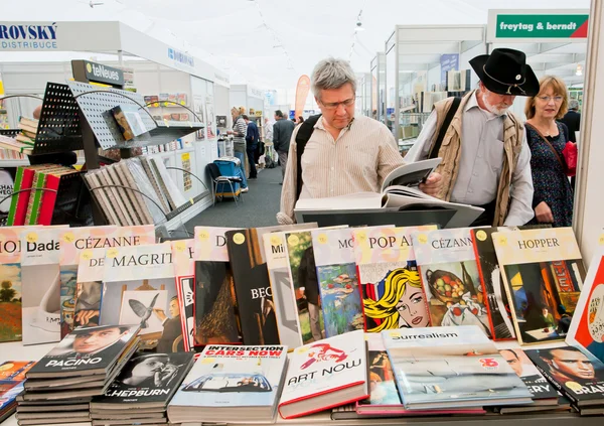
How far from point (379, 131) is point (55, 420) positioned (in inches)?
68.4

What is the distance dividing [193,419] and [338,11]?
9.44 m

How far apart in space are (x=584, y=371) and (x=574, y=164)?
2117mm

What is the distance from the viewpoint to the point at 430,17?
28.5ft

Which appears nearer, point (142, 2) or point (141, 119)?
point (141, 119)

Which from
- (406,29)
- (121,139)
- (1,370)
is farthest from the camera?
(406,29)

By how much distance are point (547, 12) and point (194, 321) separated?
450 centimetres

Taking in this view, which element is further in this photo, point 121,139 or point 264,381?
point 121,139

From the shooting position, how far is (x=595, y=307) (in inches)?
41.6

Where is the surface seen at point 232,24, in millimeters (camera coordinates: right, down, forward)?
(-1731, -4659, 10617)

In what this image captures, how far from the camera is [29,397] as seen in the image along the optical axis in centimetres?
89

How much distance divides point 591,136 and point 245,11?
31.6 feet

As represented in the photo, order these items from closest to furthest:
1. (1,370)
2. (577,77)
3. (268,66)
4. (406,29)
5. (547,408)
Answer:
(547,408), (1,370), (406,29), (577,77), (268,66)

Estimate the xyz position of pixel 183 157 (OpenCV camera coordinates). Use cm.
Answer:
(-183, -86, 664)

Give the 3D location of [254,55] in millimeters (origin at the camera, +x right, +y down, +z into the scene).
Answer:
(-1701, -5588, 15266)

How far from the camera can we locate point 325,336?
115 centimetres

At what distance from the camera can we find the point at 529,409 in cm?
88

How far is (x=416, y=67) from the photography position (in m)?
5.56

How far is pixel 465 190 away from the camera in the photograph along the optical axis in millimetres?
2258

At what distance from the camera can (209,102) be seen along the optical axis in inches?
319

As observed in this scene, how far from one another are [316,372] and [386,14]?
943cm

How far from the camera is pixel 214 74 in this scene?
27.2ft

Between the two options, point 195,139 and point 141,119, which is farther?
point 195,139
